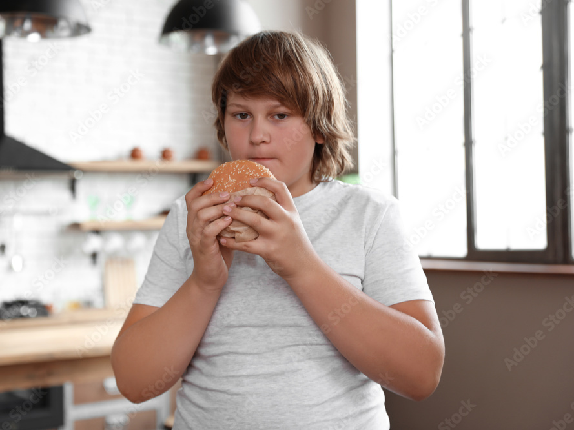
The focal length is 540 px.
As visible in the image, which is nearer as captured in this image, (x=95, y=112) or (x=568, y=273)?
(x=568, y=273)

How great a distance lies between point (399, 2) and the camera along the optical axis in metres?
3.58

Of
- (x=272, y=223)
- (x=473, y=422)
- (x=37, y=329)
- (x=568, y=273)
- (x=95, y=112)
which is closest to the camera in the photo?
(x=272, y=223)

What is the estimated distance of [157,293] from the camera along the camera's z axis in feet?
3.38

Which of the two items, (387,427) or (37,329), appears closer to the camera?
(387,427)

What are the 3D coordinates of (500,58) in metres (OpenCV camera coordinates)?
(1.16, -0.85, 2.97)

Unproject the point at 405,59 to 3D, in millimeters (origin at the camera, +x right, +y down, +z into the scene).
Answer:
(773, -1019, 3580)

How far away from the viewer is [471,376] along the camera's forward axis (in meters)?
2.59

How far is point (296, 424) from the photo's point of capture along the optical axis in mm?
890

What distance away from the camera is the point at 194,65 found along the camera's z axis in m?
4.96

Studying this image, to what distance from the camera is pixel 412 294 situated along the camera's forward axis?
0.93 meters

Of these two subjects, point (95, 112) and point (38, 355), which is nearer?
point (38, 355)

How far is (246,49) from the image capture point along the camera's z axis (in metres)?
1.03

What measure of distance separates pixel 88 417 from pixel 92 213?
1.89 metres

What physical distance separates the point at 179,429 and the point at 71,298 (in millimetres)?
3791

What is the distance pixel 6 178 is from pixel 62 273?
33.8 inches

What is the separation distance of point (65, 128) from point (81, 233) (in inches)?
34.7

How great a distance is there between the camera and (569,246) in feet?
8.36

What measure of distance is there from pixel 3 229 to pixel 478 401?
359 cm

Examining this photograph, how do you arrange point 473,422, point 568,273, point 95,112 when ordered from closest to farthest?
point 568,273 < point 473,422 < point 95,112

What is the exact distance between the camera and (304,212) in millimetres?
1066

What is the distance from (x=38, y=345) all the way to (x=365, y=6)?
2.90m

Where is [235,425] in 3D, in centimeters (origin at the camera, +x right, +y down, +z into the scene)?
(-9, 35, 91)
